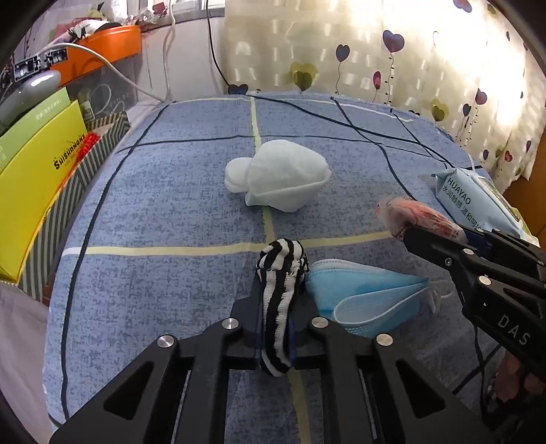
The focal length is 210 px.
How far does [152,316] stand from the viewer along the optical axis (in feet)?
0.354

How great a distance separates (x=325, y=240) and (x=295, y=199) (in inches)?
1.54

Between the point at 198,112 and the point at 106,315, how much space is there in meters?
0.311

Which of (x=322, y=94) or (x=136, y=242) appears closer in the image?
(x=136, y=242)

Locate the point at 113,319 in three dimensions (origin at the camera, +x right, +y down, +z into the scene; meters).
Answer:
(-0.104, 0.059, 0.099)

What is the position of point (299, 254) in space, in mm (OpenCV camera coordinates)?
(15, 13, 112)

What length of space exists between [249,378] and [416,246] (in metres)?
0.129

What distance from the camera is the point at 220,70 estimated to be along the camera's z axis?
13.89 inches

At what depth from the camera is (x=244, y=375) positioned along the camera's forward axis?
9.5 centimetres

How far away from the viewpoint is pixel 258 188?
14.3 centimetres

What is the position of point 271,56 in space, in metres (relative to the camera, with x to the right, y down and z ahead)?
(-0.001, -0.345, 0.315)

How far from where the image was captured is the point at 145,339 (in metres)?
0.098

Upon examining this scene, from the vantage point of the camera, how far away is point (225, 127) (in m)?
0.256

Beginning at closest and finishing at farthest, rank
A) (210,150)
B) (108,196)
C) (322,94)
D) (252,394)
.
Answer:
(252,394)
(108,196)
(210,150)
(322,94)

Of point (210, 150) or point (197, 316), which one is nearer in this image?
point (197, 316)

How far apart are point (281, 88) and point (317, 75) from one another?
8.7 cm

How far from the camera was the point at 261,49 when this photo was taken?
0.299 metres

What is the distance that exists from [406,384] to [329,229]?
0.130 metres

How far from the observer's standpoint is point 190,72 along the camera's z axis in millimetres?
371

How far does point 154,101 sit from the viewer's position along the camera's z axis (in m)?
0.383

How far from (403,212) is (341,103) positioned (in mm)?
352

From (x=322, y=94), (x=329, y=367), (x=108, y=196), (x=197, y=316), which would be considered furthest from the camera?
(x=322, y=94)

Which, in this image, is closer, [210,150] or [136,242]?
[136,242]
